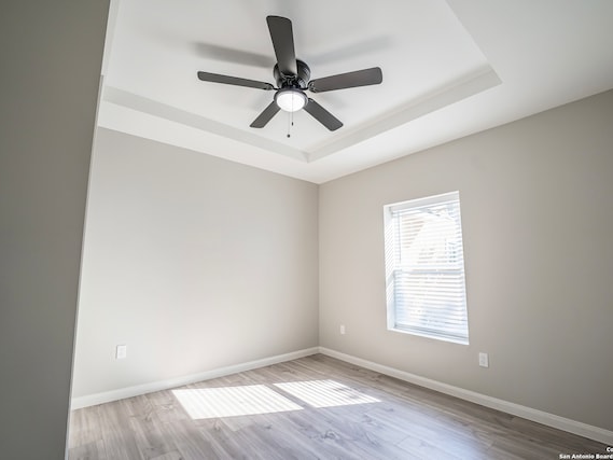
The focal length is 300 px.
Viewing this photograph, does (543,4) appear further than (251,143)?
No

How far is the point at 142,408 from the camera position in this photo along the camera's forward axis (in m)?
2.59

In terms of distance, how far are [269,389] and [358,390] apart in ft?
2.94

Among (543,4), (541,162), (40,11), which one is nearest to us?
(40,11)

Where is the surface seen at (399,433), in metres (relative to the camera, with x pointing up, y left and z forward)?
(-1.53, -0.70, 2.23)

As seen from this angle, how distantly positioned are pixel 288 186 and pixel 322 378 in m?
2.53

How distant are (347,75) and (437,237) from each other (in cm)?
208

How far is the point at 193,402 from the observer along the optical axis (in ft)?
8.95

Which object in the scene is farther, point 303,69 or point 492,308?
point 492,308

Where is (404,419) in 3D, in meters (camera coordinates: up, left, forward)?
(-1.55, -0.80, 2.43)

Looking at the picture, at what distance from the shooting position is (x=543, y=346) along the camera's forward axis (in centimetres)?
239

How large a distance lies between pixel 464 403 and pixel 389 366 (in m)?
0.88

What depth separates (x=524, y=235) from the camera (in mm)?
2553

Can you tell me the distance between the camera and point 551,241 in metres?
2.41

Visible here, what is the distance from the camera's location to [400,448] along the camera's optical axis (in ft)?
6.72

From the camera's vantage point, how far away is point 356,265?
3985 mm

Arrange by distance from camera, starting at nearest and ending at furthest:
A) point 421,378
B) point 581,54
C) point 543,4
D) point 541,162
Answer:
1. point 543,4
2. point 581,54
3. point 541,162
4. point 421,378

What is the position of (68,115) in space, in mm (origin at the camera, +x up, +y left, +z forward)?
(339, 707, 884)

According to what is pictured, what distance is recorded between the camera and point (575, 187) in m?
2.32

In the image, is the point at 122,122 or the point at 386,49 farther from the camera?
the point at 122,122

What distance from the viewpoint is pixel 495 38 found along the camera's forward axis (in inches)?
70.7

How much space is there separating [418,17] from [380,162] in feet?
6.55

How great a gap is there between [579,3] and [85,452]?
13.0ft
